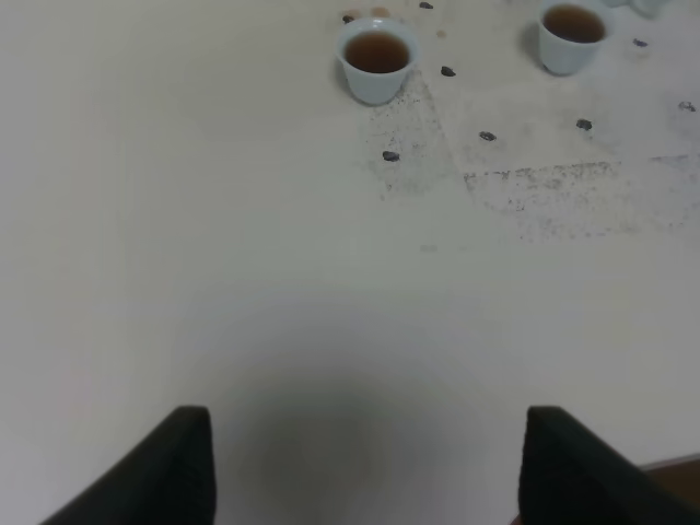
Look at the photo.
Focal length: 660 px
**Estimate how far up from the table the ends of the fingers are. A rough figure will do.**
8 inches

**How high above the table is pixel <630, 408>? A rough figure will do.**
0 inches

